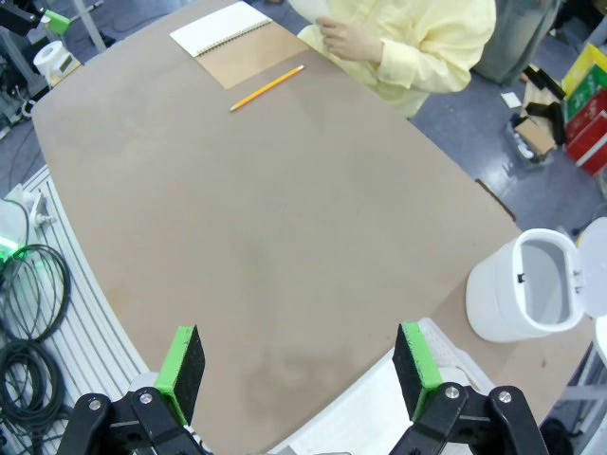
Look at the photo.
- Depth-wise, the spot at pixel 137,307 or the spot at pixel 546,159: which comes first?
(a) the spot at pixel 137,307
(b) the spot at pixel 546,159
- a
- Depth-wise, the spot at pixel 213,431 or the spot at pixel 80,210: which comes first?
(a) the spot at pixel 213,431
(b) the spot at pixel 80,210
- a
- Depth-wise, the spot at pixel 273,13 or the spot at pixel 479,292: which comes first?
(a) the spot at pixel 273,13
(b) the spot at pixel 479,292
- b
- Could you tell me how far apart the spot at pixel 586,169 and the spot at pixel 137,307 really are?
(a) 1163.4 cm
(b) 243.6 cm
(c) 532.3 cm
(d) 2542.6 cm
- b
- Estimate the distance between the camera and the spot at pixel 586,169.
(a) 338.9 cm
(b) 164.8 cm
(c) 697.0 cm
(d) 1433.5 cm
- b
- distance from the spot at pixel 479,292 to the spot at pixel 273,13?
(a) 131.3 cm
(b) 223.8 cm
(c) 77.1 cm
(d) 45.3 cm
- b
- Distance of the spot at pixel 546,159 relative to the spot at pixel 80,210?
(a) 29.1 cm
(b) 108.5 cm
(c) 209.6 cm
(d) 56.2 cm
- c
